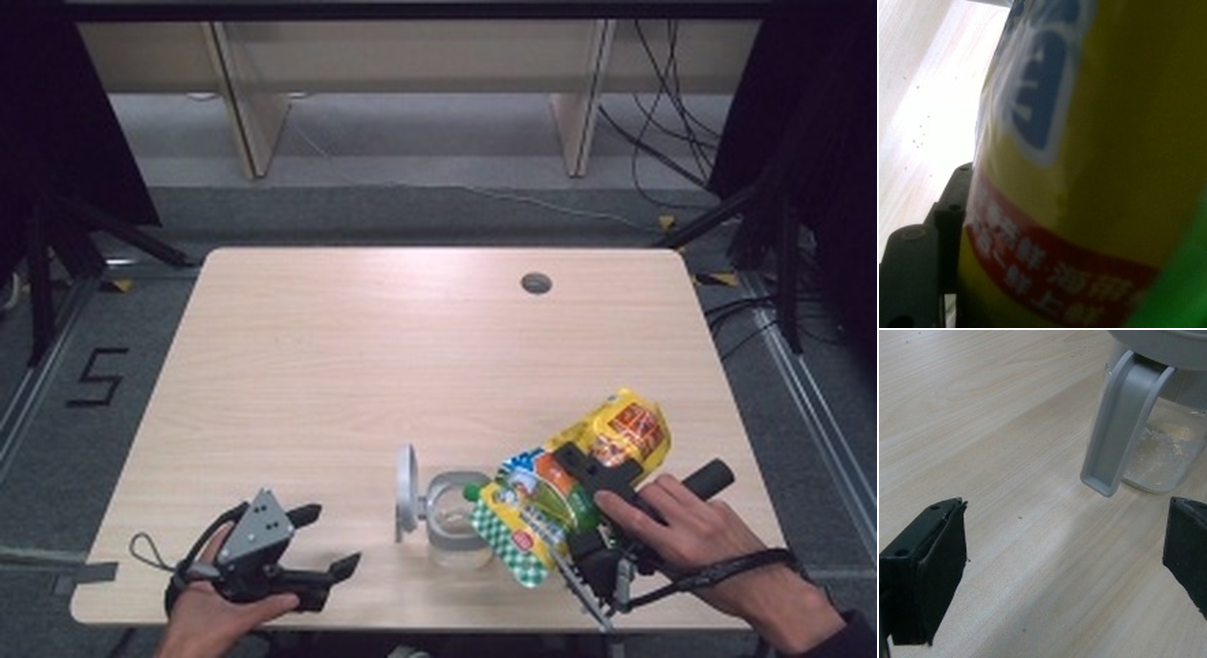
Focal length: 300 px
Between the point at (959, 101) and the packet located at (1103, 137), the one more in the foreground is the packet located at (1103, 137).
As far as I can tell, the point at (897, 89) is 21.1 cm from the camera.
The additional distance from the camera to the point at (965, 36), beyond the point at (1088, 257), is 19.9 cm.
Relative to the camera, the point at (970, 48) sits at a depth of 26.7 cm.
Relative to the camera, the point at (924, 119) sits at a depth of 25.0 cm.
The depth of the point at (960, 86) is 27.6 cm.
